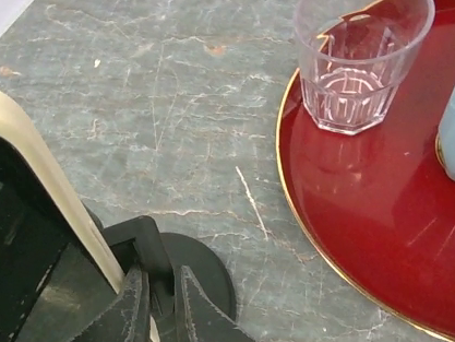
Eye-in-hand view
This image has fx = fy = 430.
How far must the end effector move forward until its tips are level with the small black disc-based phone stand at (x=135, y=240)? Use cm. 0.6 centimetres in the pointing direction.
